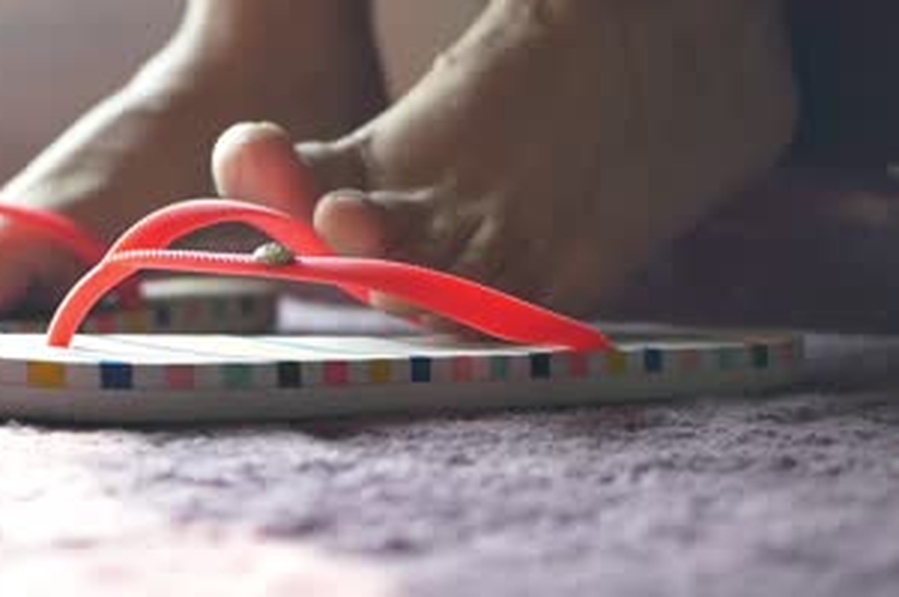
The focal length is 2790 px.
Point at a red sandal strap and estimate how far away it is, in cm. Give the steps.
Location: (312, 273)
Edge pixels: (114, 249), (610, 344)
Span in pixels = sqrt((610 - 114)**2 + (344 - 249)**2) = 505 px
Actual span ~ 13.7 cm
Distance from the camera = focal length * actual span / span in pixels = 2790 * 13.7 / 505 = 75.7 cm
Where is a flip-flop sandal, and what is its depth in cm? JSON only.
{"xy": [312, 362], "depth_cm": 73.2}
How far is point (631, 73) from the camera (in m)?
0.860
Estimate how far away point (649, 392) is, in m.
0.768
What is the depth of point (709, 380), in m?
0.780
